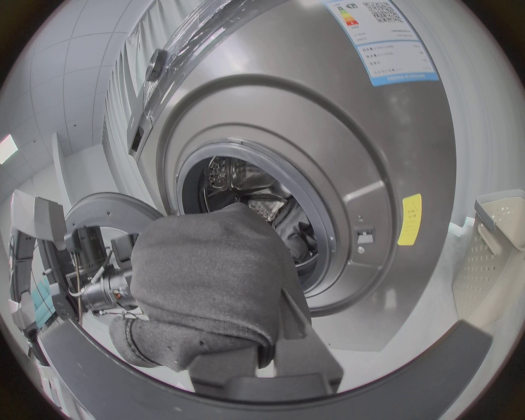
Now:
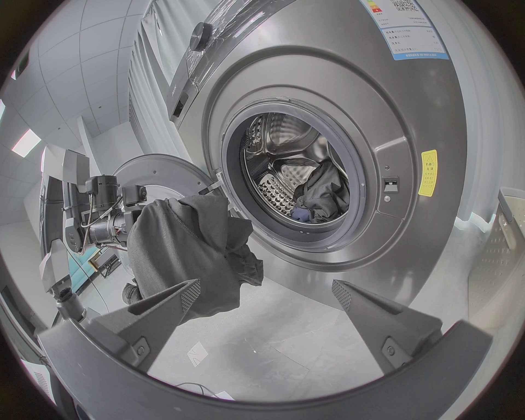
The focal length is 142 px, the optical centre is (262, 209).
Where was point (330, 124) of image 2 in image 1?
[291, 170]
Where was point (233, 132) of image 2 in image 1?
[186, 174]
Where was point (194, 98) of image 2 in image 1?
[149, 133]
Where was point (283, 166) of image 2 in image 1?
[250, 201]
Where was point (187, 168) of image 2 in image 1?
[142, 209]
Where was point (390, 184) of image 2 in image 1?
[363, 234]
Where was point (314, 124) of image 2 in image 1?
[271, 170]
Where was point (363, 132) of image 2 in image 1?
[331, 179]
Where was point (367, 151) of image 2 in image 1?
[335, 201]
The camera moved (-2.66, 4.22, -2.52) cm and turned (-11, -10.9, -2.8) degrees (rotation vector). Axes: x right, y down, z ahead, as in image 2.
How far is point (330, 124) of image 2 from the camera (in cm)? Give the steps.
Same point in image 1: (291, 170)
Lens distortion: too large to triangulate
Estimated depth: about 14.9 cm
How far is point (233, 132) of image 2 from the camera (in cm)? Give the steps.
Same point in image 1: (186, 174)
Lens distortion: too large to triangulate
Estimated depth: about 25.7 cm
